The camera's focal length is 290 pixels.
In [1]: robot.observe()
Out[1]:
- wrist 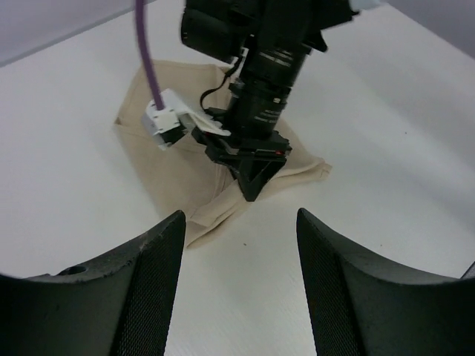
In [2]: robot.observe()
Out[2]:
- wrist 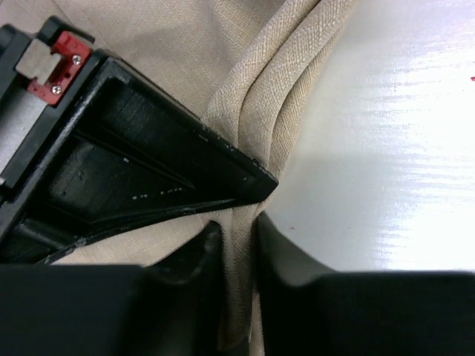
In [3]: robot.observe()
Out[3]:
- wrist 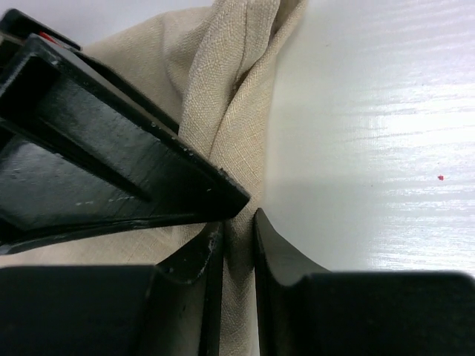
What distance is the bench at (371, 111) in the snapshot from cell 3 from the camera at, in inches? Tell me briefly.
Close to 5.2 inches.

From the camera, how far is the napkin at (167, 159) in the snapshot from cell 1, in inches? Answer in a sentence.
It's roughly 16.6 inches from the lens.

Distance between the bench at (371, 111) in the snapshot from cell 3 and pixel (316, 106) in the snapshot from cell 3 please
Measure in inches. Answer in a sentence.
I'd say 1.0 inches.

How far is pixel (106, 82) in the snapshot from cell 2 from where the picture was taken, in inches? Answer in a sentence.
That's 3.3 inches.

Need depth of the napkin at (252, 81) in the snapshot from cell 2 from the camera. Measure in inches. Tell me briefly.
Looks like 4.7 inches.

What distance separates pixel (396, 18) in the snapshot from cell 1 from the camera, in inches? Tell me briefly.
23.4 inches, roughly.

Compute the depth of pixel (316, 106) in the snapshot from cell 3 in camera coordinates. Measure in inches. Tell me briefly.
About 5.6 inches.

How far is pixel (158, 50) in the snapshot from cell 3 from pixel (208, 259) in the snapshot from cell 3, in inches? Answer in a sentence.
It's about 5.2 inches.

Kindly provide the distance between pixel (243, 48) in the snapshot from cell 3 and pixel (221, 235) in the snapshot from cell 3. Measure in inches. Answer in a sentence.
The distance is about 3.4 inches.

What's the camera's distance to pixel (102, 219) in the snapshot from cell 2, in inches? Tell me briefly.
About 4.1 inches.

